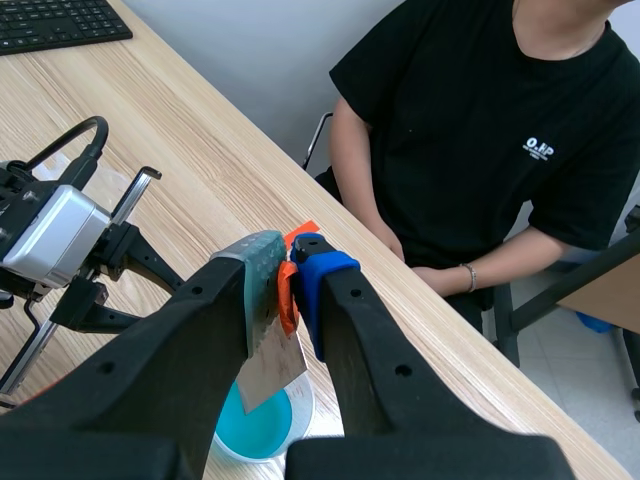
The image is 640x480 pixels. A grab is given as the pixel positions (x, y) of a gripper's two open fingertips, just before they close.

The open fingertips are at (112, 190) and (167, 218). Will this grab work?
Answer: Yes

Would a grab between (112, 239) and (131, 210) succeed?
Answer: No

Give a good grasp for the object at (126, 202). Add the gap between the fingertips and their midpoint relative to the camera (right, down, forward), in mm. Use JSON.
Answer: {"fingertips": [[109, 239], [168, 179]], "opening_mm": 74, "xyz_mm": [-149, -24, 313]}

